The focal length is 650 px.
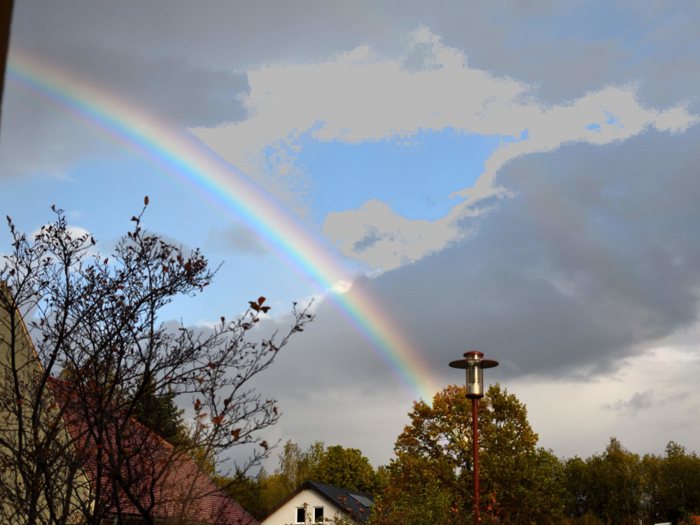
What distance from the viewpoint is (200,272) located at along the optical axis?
28.4ft

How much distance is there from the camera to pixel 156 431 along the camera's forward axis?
8.63 metres

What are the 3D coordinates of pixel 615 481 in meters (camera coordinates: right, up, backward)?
(21.67, -17.84, -52.91)

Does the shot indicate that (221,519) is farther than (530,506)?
No

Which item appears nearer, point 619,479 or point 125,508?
point 125,508

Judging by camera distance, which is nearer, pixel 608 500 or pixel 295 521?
pixel 295 521

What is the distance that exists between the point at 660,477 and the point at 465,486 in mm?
28857

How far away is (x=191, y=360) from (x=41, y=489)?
7.98 ft

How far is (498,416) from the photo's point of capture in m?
33.8

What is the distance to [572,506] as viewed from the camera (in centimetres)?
5359

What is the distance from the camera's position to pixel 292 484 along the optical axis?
202 feet

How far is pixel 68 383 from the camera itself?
8.27 m

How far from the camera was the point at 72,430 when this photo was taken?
17.0 metres

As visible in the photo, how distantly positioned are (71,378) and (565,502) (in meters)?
51.8

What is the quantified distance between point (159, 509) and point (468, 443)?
1065 inches

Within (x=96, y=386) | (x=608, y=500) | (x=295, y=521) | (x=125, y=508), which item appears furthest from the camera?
(x=608, y=500)

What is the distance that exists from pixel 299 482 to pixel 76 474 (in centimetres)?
5368

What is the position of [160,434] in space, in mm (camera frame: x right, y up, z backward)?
(-2732, -2480, -9359)

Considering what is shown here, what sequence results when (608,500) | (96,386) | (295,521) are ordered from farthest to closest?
(608,500) > (295,521) > (96,386)

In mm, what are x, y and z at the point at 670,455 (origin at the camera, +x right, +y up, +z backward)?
(26475, -15943, -53625)

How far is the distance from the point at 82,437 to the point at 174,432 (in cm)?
543

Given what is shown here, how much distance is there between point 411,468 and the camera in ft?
102

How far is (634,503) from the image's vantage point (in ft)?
171
